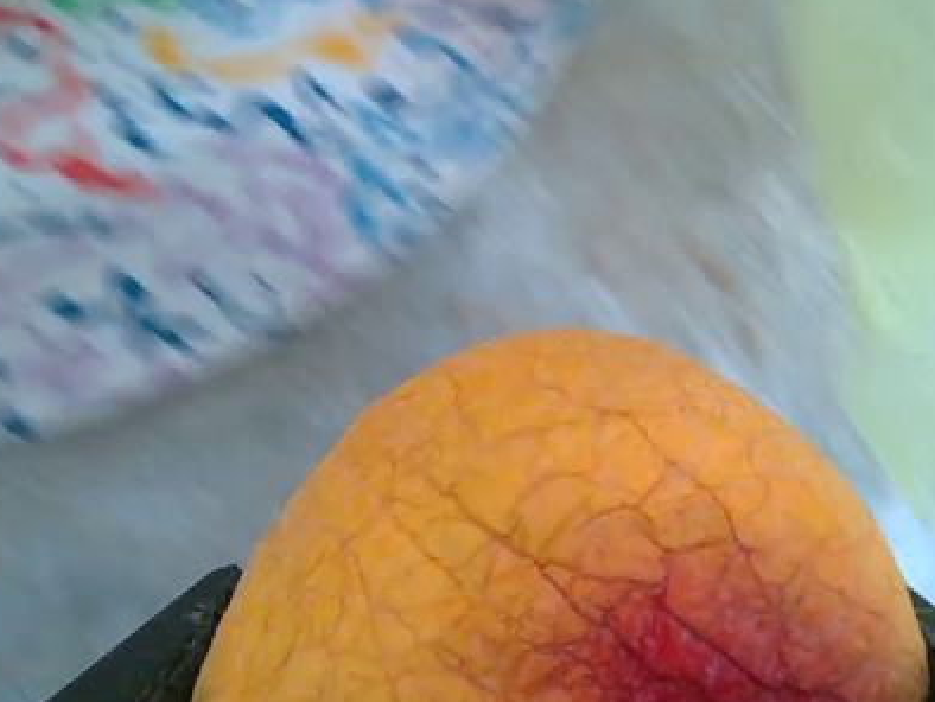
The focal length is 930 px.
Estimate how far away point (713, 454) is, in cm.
7.2
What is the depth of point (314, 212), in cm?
15.3
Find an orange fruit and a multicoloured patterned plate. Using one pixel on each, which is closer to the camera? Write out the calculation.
Orange fruit: pixel (573, 610), depth ≈ 6.5 cm
Multicoloured patterned plate: pixel (145, 112), depth ≈ 15.2 cm
Compare the depths: 6.5 < 15.2
Answer: orange fruit
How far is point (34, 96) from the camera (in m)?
0.149
